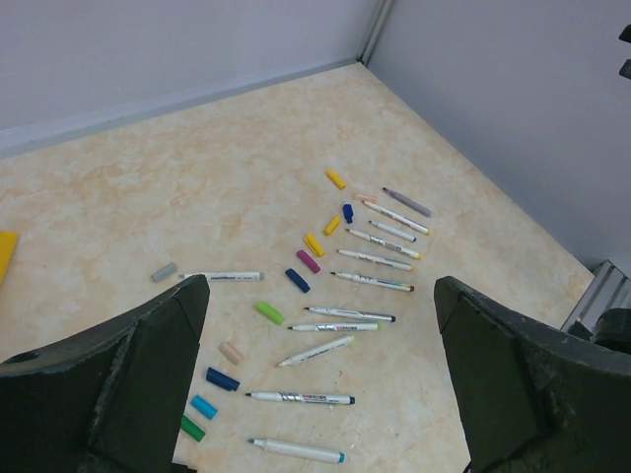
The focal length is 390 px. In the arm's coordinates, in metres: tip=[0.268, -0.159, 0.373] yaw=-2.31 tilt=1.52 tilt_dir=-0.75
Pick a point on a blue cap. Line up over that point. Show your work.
Blue cap: at (198, 403)
Where the gripper would land: (249, 443)
Gap right in the image: about -0.062 m
Gap up in the image: about 0.035 m
Image right, in the arm's axes = (cos(yaw), sin(yaw)) = (cos(-2.31), sin(-2.31)) = (-0.674, -0.739)
Image up, in the arm's axes = (-sin(yaw), cos(yaw)) = (0.739, -0.674)
Move = gap right * image right + gap up * image up = -0.062 * (-0.674, -0.739) + 0.035 * (0.739, -0.674) = (0.068, 0.022) m
Goal = tip + move = (0.268, -0.159) + (0.068, 0.022) = (0.336, -0.137) m
Length of the move = sqrt(0.068^2 + 0.022^2) = 0.071 m
Already lined up (within 0.02 m)? 0.071 >= 0.02, so no
